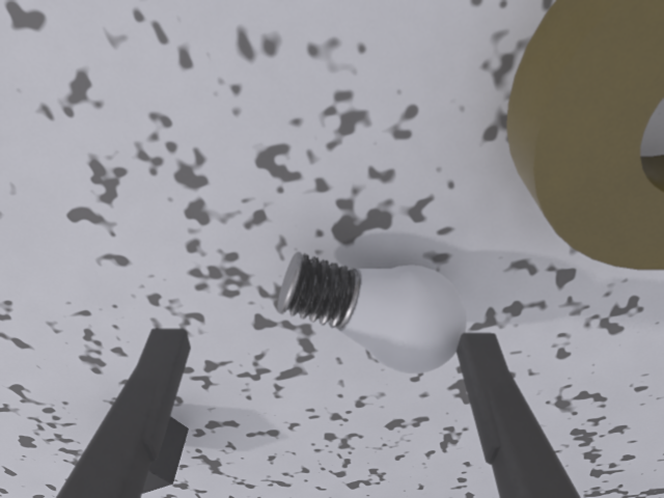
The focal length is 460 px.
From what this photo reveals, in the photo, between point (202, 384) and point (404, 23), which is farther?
point (202, 384)

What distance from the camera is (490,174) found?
11.4 cm

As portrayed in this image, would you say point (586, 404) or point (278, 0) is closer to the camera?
point (278, 0)

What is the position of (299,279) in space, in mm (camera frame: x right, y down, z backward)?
(-8, 8, -113)

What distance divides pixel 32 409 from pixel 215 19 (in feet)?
0.559

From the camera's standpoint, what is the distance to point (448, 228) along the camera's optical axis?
0.124m

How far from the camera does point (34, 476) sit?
217mm

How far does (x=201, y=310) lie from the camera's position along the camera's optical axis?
146mm

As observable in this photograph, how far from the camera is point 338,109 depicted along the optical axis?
0.342 feet

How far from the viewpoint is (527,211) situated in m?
0.120

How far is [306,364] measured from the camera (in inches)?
6.36

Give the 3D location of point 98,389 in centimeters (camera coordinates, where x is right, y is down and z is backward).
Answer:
(-8.8, 5.3, -17.3)

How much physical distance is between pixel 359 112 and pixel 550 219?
48mm

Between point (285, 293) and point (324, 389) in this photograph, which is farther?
point (324, 389)

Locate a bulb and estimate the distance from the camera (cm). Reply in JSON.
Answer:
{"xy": [380, 309], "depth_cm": 11.2}

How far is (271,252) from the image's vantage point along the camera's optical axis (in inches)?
5.14

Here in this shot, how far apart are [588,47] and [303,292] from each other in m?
0.075

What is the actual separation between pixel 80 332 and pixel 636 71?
6.54 inches
